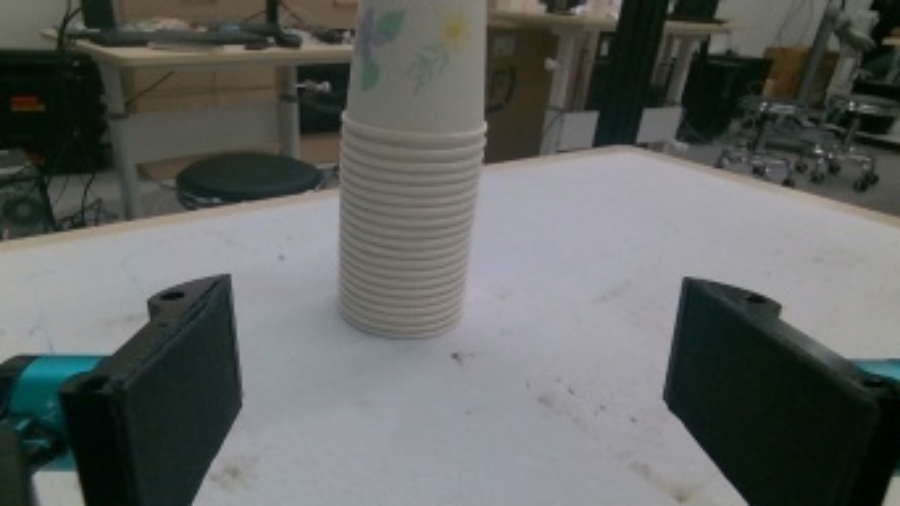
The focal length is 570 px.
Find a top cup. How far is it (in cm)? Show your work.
Pixel: (417, 80)
Opposite edges: (353, 59), (482, 59)
Span in the image = 482 - 353 = 129 px
True span ≈ 5.8 cm
Depth = focal length × true span / span in the image = 570 × 5.8 / 129 = 25.6 cm
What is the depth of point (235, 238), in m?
0.41
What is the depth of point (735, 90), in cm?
345.8
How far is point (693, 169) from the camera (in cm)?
66.0
